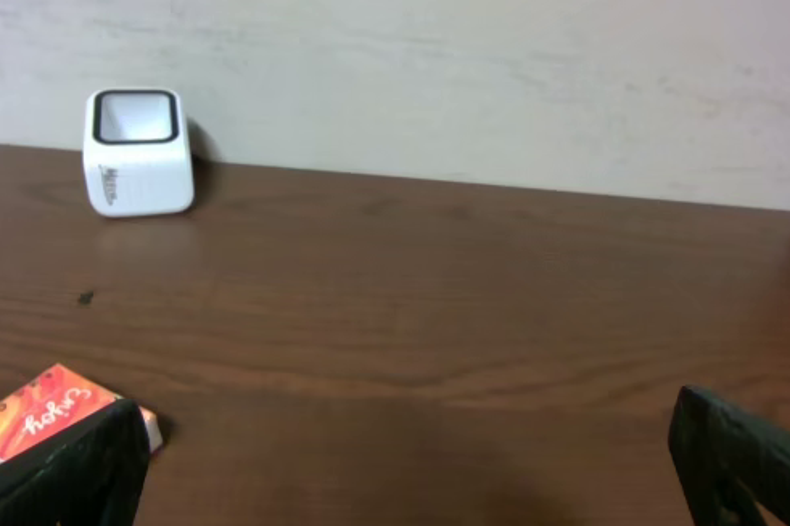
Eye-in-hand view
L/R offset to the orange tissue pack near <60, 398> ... left by 6.8 in
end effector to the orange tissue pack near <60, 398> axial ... 5.3 in
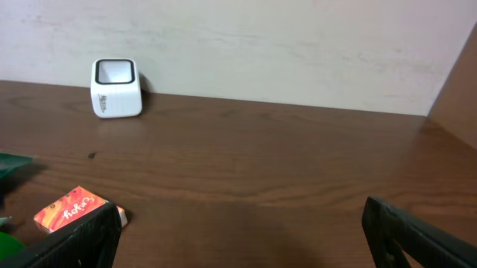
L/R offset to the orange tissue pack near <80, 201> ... left by 6.7 in
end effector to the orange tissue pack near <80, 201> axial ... 5.3 in
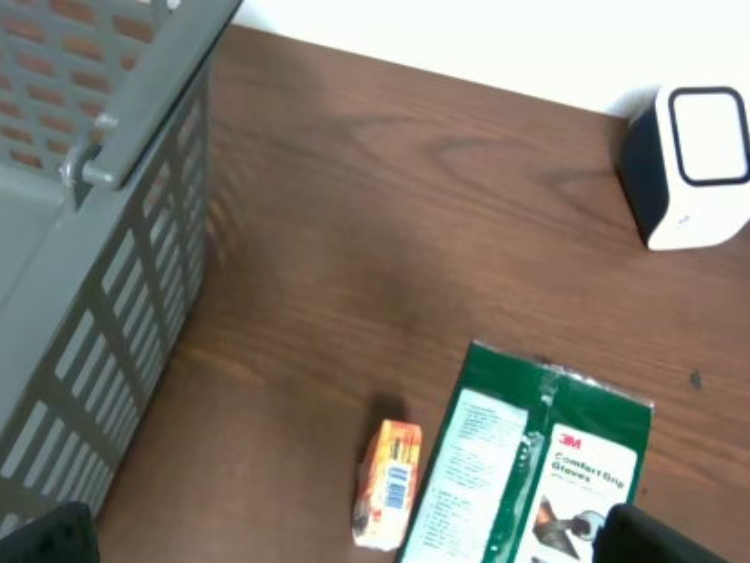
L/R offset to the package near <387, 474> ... right by 1.2 in
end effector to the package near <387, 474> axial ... 8.5 in
